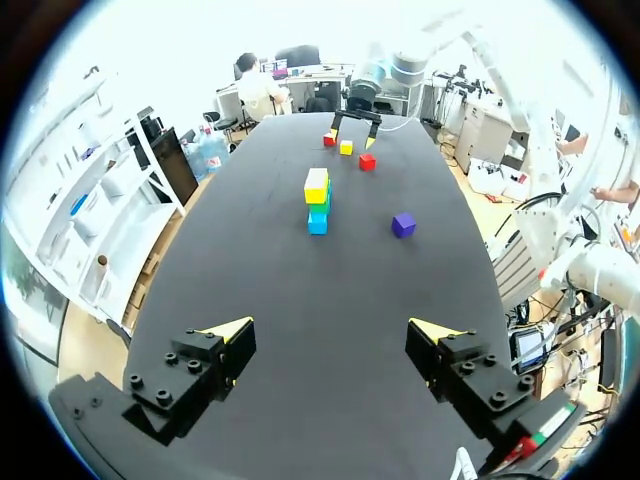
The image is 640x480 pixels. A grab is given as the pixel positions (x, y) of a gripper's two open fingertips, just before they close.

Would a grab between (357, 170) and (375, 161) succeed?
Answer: Yes

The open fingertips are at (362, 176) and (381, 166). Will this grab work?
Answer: No

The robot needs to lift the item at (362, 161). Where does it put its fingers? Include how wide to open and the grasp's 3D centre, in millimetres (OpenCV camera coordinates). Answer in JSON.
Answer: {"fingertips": [[351, 166], [381, 165]], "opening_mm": 79, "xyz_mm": [93, -200, 501]}

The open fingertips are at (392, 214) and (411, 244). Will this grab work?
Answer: Yes

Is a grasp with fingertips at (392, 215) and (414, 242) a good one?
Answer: Yes

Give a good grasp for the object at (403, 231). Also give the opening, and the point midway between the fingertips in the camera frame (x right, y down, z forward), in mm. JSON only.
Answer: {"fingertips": [[383, 227], [419, 228]], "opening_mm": 71, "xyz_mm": [134, -30, 372]}

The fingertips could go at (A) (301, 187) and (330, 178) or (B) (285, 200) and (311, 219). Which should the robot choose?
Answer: A

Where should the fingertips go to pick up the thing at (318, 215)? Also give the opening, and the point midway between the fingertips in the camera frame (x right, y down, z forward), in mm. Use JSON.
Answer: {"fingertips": [[301, 196], [331, 196]], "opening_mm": 52, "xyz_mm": [-23, -84, 355]}

